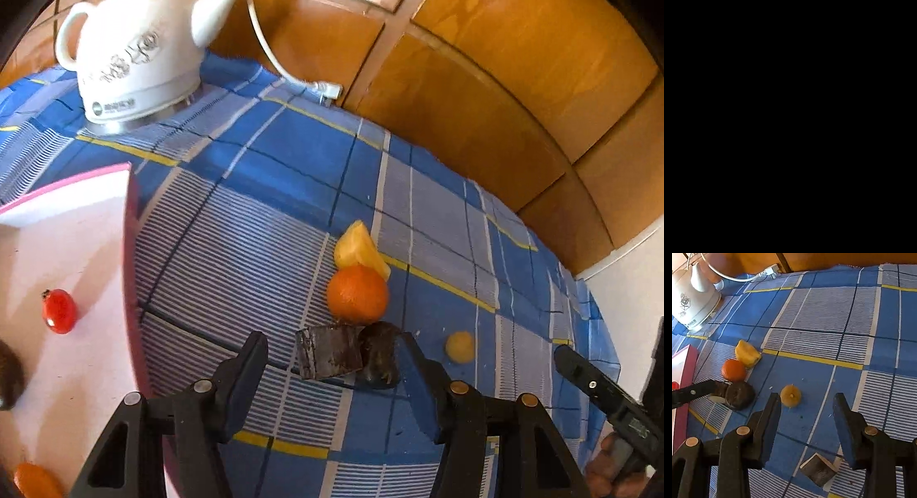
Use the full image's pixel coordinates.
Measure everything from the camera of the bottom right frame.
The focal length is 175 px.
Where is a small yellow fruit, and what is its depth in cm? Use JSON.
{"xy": [791, 395], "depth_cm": 20.0}
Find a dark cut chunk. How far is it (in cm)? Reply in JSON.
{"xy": [819, 468], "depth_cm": 13.4}
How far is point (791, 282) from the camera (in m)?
0.37
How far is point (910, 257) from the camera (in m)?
0.27
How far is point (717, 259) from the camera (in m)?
0.45
